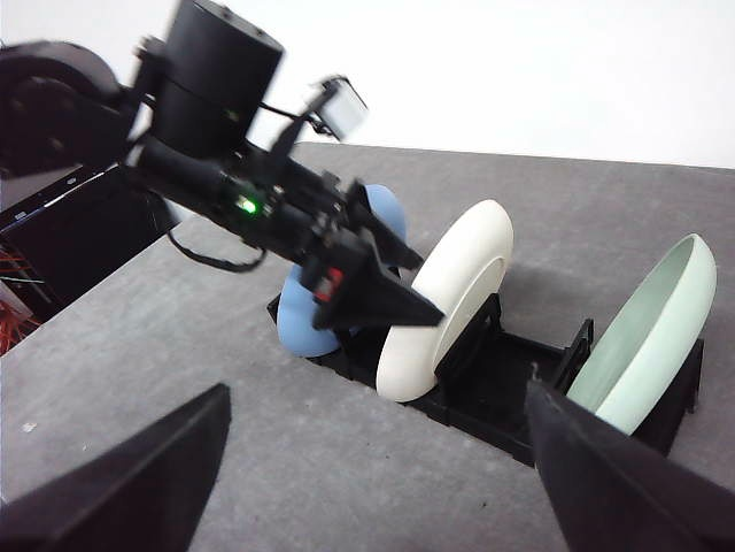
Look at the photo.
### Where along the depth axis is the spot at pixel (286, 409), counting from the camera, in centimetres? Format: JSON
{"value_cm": 56.2}

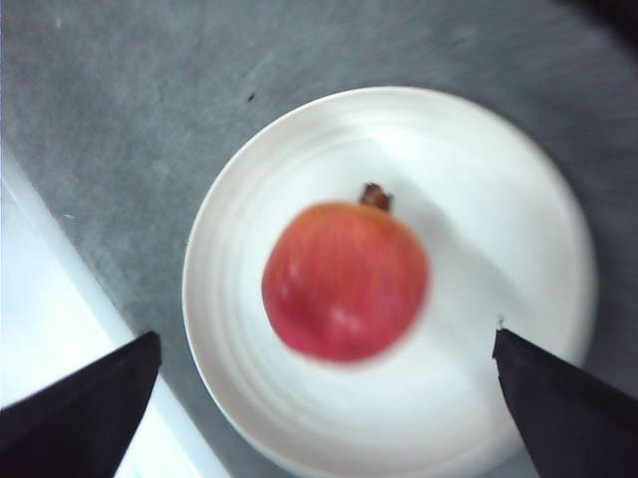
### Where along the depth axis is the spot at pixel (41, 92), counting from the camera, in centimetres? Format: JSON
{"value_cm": 32.2}

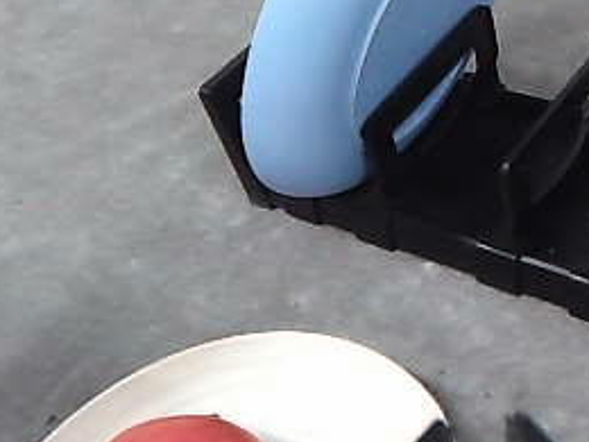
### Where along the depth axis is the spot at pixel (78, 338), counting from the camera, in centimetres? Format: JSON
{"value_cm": 54.5}

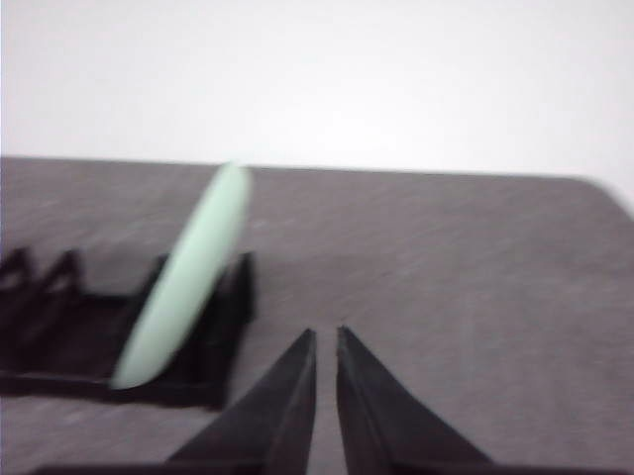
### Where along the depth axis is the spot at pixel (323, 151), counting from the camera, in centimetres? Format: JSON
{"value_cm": 76.7}

